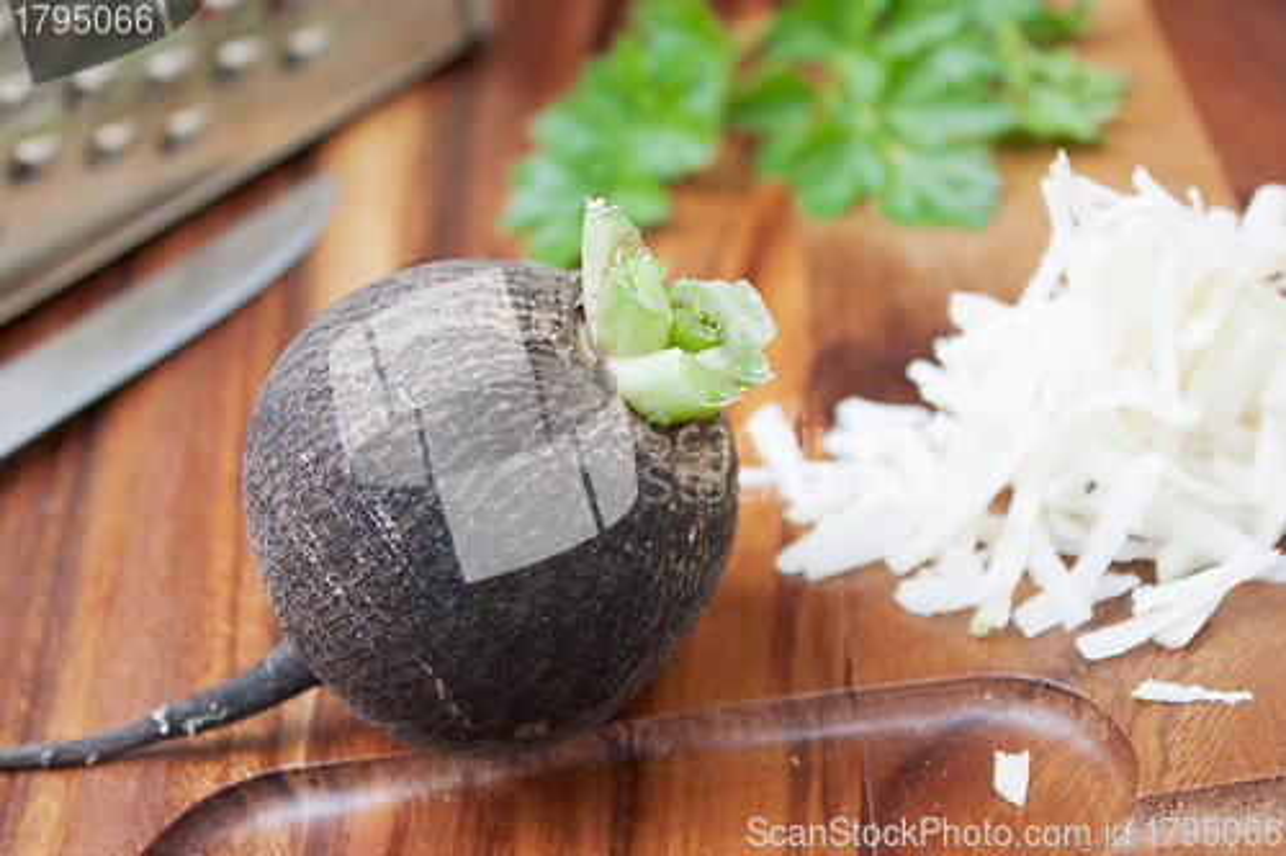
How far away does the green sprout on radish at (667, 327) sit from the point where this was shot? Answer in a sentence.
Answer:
The depth is 24.0 centimeters.
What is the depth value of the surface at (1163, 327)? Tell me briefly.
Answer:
28.2 centimeters from the camera.
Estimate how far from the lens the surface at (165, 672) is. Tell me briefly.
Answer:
Close to 28.5 centimeters.
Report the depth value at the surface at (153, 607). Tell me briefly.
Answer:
About 29.5 centimeters from the camera.
